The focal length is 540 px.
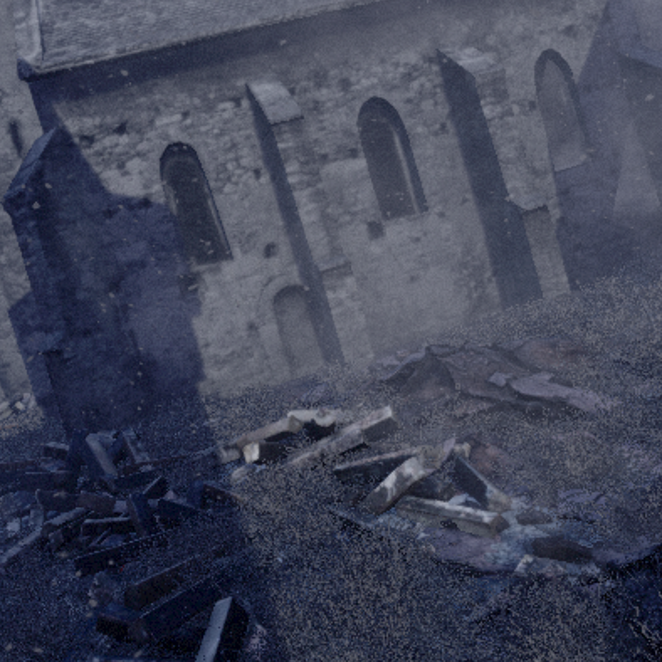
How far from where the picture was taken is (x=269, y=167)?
11.0 m

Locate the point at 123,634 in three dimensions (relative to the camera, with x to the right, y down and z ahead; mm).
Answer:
(-1524, 2189, 3915)

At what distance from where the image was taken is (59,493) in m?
7.23

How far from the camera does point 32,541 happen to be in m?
5.97

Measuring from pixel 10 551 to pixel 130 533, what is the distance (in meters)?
1.27

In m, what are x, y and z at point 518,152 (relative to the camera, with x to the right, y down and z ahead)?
(3.75, -3.68, 11.19)

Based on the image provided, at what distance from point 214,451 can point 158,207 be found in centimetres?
577

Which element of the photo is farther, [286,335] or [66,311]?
[286,335]

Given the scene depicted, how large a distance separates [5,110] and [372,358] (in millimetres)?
10233

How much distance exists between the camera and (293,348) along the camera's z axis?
11487 mm

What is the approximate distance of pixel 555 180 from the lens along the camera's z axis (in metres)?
12.7

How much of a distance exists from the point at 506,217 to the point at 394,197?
2402 mm

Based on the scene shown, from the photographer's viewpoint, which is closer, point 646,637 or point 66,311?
point 646,637

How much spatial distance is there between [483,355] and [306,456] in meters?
2.71

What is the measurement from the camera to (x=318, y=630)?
3.61 metres

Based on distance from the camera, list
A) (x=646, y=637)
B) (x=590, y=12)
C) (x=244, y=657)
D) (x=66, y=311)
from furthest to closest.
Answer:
(x=590, y=12), (x=66, y=311), (x=244, y=657), (x=646, y=637)

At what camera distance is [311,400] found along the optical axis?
28.9 ft

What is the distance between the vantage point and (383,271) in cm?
1185

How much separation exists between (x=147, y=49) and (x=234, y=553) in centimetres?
908

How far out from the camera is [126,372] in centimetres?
1038

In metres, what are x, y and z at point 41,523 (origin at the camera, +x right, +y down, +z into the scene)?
(-3.82, 2.51, 6.85)

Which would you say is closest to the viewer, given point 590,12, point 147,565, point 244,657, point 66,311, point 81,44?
point 244,657
